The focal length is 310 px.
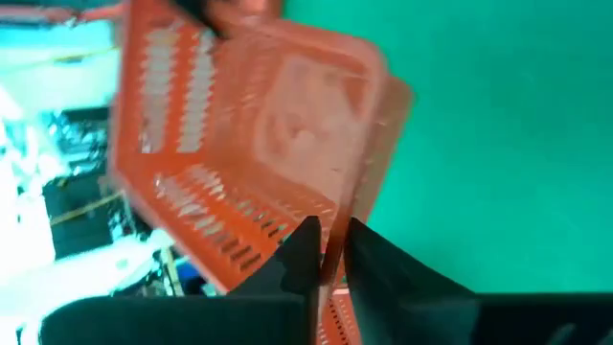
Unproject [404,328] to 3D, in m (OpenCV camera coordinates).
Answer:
(0.018, 0.029, 0.059)

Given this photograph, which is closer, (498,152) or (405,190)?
(498,152)

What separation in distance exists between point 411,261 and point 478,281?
206 mm

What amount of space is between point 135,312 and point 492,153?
223 millimetres

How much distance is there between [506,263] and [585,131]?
0.099 meters

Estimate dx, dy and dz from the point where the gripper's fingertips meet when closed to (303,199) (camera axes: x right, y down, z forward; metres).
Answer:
(-0.013, -0.006, 0.060)

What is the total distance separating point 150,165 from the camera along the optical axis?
0.184 meters

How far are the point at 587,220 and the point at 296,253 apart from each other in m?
0.185

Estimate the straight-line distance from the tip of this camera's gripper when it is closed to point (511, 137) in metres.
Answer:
0.150

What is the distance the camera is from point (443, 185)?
0.242 m

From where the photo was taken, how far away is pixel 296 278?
6.3 centimetres

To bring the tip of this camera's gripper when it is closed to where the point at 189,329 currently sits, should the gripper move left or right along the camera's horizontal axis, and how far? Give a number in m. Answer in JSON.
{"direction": "left", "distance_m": 0.024}

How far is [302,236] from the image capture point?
3.34 inches

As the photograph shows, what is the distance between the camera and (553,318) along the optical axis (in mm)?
36

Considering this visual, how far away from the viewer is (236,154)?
0.630 feet

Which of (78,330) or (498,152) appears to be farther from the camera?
(498,152)

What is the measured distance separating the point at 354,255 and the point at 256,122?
0.110 metres

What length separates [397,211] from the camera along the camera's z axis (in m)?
0.289

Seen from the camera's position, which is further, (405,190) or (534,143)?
(405,190)

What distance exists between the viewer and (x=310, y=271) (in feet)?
0.222

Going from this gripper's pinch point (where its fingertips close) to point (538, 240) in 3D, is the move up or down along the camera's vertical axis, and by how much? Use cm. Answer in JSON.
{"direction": "down", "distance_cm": 2.1}

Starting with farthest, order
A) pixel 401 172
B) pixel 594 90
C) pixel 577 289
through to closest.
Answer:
pixel 401 172
pixel 577 289
pixel 594 90

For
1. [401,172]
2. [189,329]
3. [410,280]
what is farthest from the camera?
[401,172]

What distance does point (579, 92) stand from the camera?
0.527ft

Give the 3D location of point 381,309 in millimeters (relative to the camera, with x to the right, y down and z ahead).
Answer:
(17, 31, 71)

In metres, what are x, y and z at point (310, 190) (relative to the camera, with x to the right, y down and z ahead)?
(0.001, 0.008, 0.168)

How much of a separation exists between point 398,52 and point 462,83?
2.38 inches
